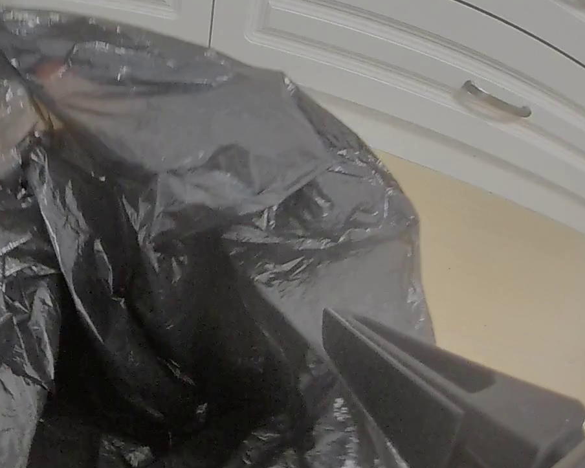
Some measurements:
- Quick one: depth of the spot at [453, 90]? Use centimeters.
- 43.3 centimeters
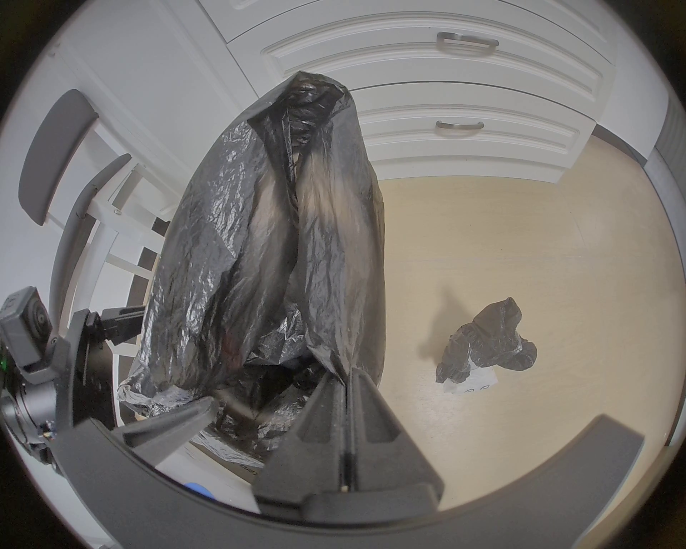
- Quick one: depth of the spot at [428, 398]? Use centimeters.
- 29.2 centimeters
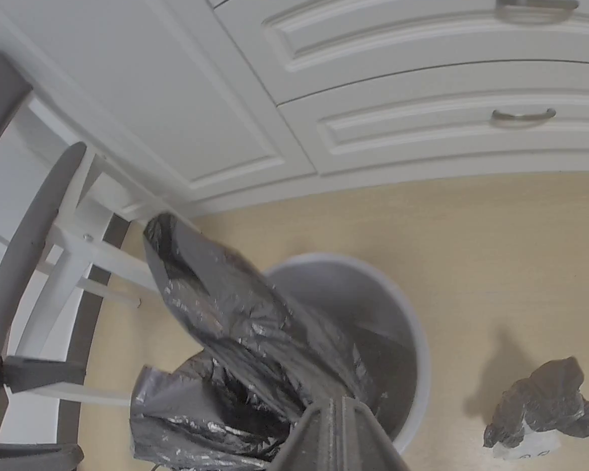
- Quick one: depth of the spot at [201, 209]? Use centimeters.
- 81.3 centimeters
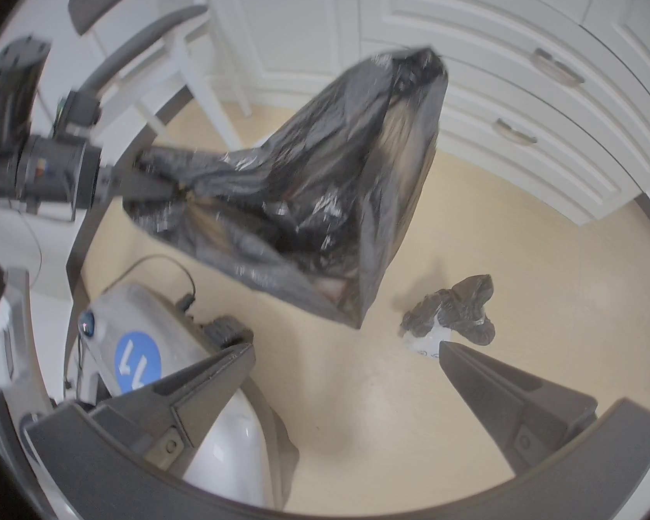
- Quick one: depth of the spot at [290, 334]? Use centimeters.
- 41.7 centimeters
